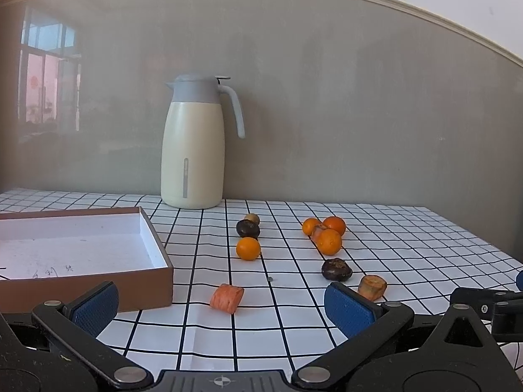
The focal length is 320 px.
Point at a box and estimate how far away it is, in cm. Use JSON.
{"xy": [14, 260], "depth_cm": 35.9}
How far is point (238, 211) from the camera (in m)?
0.656
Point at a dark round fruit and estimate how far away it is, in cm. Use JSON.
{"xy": [335, 270], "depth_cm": 38.1}
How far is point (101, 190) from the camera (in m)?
0.749
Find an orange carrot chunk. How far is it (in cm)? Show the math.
Position in the image: (226, 299)
Opposite edges: (213, 293), (239, 302)
Apparent size = sqrt((239 - 213)^2 + (302 - 293)^2) = 28 px
Physical size ≈ 2.8 cm
Depth = focal length * physical size / apparent size = 320 * 2.8 / 28 = 32.0 cm
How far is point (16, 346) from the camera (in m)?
0.061
